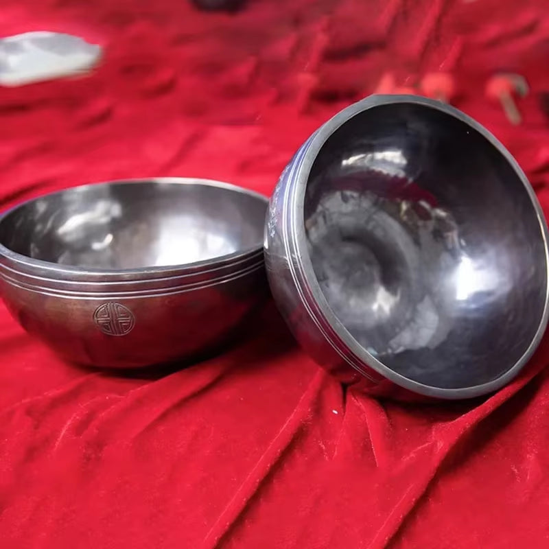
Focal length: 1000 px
Is the circular longevity symbol small enough across to fit a 0.05m opening? Answer yes or no.
Answer: yes
